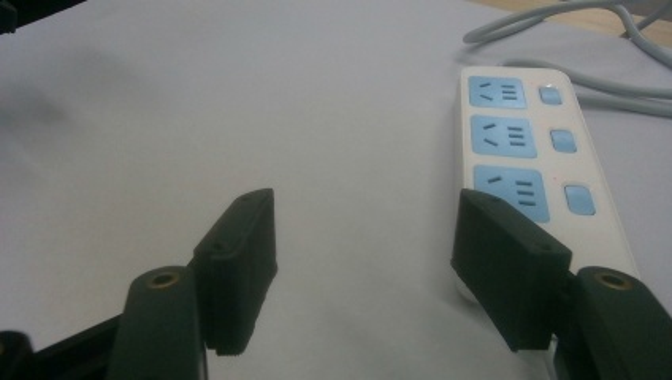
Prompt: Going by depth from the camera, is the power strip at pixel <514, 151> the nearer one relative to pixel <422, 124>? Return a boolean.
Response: true

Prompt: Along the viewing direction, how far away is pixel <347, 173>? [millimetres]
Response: 229 millimetres from the camera.

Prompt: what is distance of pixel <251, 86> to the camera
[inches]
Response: Estimated at 11.9 inches.

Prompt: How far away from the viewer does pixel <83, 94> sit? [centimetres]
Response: Its depth is about 31.6 centimetres.

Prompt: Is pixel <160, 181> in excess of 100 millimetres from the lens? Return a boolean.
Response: true

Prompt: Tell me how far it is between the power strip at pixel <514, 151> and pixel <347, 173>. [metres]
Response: roughly 0.099 metres

